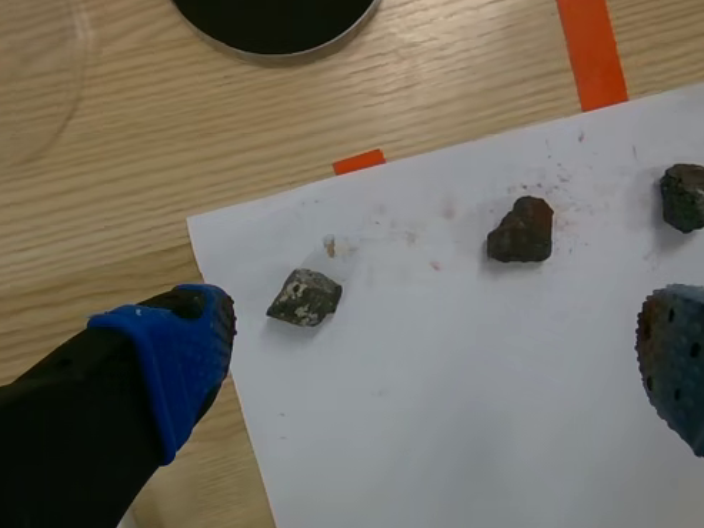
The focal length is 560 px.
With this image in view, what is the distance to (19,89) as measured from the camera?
0.729 feet

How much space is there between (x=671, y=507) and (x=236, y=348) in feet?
0.64

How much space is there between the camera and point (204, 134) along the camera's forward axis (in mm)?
223

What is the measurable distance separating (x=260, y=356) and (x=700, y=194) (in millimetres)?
180

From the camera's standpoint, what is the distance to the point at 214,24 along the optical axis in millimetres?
219

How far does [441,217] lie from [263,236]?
0.230ft

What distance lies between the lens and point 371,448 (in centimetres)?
22.1

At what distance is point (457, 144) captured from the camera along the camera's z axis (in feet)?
0.73

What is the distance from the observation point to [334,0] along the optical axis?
0.22 meters

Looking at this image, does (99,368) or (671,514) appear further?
(671,514)

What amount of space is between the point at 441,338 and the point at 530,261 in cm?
4.6

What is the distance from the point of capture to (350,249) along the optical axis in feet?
0.73

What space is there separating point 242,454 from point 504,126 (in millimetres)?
167

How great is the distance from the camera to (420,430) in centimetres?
22.2

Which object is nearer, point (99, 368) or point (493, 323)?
point (99, 368)

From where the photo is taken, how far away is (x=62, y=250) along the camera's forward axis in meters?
0.22

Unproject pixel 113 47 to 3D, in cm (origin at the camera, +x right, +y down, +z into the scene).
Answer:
(-9.0, -8.1, 22.3)

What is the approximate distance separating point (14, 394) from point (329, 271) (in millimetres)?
158

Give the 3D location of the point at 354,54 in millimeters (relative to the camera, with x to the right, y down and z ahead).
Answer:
(1, -81, 223)

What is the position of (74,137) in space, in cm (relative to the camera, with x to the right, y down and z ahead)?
(-10.5, -4.8, 22.2)
